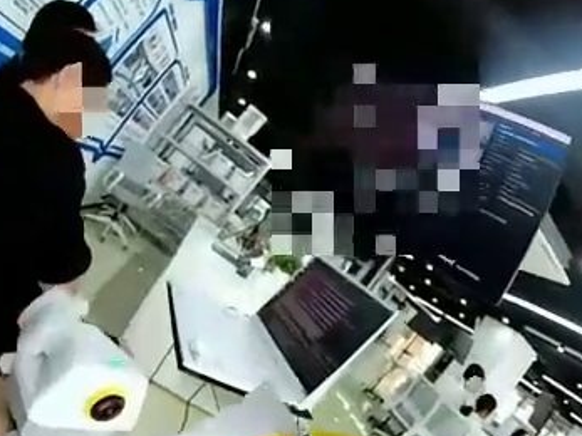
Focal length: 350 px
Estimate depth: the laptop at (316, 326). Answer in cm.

70 cm, roughly.

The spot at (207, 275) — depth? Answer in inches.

Approximately 71 in.

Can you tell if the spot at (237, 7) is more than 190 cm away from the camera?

yep

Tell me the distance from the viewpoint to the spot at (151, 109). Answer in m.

Its depth is about 3.43 m.

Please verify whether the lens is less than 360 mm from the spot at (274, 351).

nope

